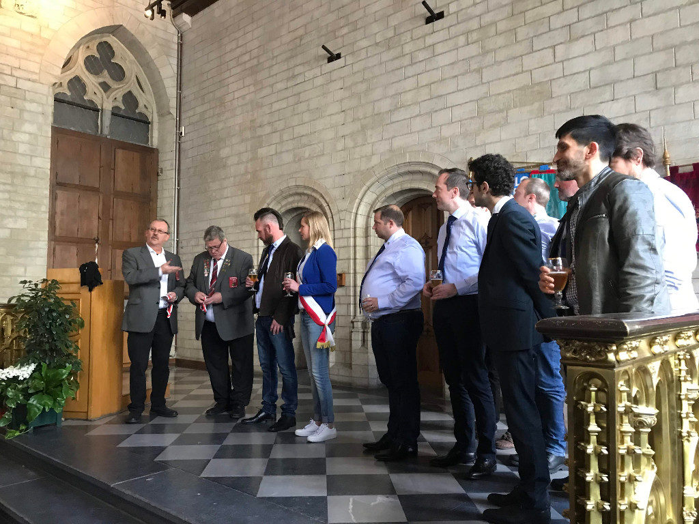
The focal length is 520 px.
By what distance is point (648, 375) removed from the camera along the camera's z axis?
1301mm

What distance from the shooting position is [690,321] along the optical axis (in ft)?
4.59

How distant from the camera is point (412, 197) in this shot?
5941 millimetres

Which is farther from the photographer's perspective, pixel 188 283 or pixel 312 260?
pixel 188 283

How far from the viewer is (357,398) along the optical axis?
5.18 metres

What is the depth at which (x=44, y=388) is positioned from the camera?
3.79m

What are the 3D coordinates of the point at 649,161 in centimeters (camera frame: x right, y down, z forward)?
(126, -42, 218)

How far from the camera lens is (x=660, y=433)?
141 centimetres

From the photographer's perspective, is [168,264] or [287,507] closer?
[287,507]

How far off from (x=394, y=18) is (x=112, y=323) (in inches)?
170

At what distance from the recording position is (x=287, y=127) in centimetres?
690

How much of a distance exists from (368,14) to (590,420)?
5.85 metres

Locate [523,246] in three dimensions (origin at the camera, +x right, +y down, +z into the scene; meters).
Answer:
(0.76, -0.07, 2.27)

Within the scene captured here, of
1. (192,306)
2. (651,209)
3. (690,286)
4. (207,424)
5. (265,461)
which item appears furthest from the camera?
(192,306)

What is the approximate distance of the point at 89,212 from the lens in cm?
782

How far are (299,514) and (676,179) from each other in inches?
141

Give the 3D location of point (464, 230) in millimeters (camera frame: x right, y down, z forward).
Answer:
(655, -177, 2965)

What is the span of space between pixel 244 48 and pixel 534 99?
452 centimetres

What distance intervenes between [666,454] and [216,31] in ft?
27.0

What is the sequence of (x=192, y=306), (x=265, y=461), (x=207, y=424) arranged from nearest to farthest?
(x=265, y=461)
(x=207, y=424)
(x=192, y=306)

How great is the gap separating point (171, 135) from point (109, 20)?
186cm

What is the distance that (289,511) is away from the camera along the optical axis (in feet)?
7.56

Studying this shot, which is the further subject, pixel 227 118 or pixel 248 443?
pixel 227 118
